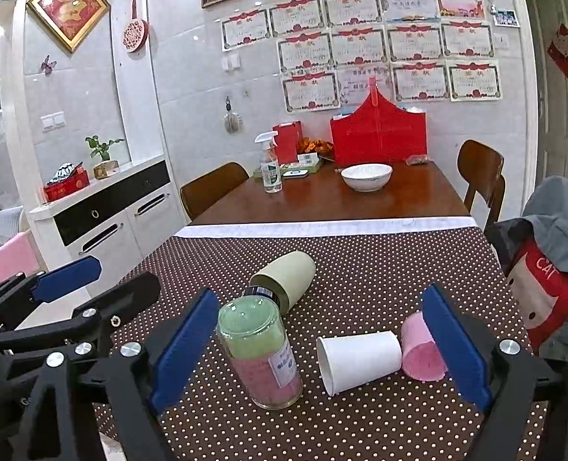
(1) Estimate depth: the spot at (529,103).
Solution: It's 38.5 inches away.
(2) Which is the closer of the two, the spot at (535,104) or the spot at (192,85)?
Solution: The spot at (535,104) is closest.
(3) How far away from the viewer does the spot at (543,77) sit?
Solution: Around 54.3 inches.
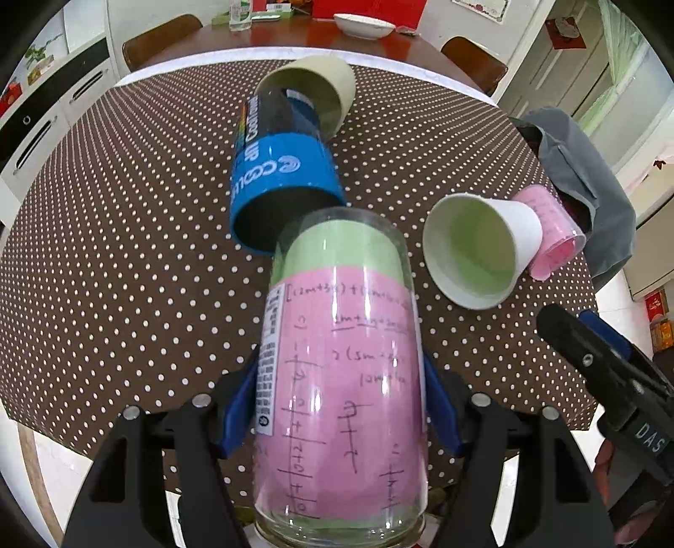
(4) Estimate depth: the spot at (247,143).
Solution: It's 4.6 inches away.
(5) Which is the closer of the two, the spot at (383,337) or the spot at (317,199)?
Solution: The spot at (383,337) is closest.
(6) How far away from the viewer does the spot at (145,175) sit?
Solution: Around 6.6 inches.
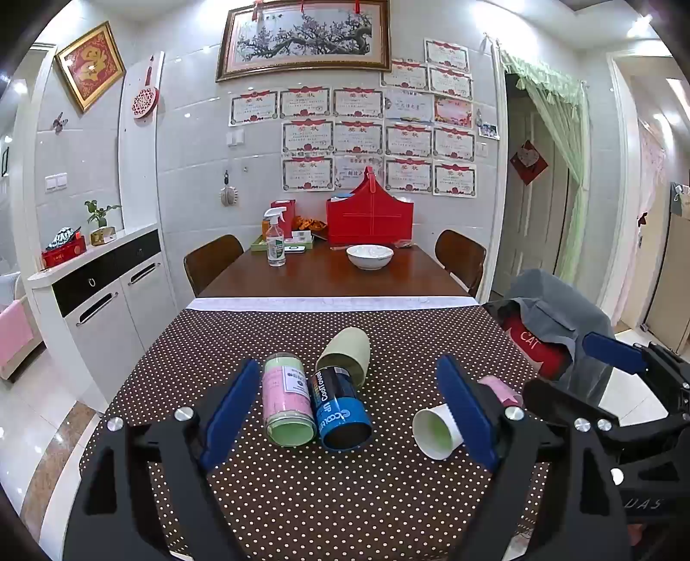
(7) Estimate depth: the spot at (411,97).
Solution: It's 44.3 inches away.
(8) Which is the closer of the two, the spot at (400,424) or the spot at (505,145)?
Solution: The spot at (400,424) is closest.
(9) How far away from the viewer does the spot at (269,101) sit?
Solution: Around 43.6 inches.
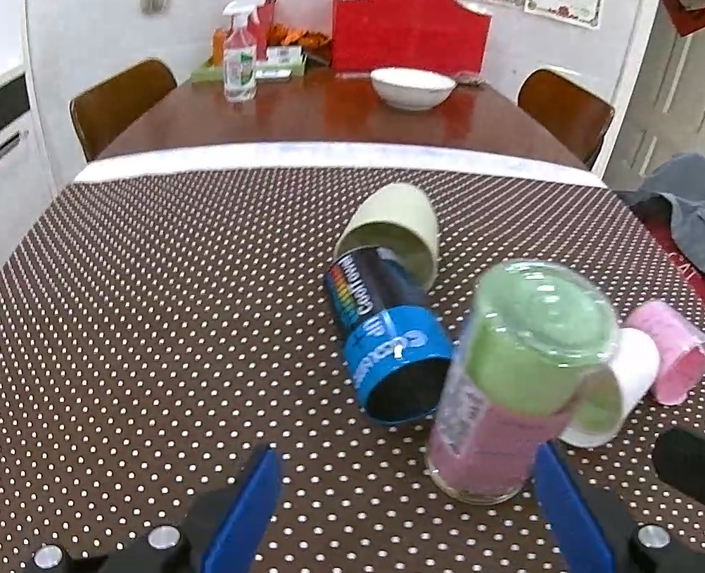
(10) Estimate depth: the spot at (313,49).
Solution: It's 42.5 inches away.
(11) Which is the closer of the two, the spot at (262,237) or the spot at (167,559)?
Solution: The spot at (167,559) is closest.
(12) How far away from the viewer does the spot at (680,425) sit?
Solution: Around 10.2 inches.
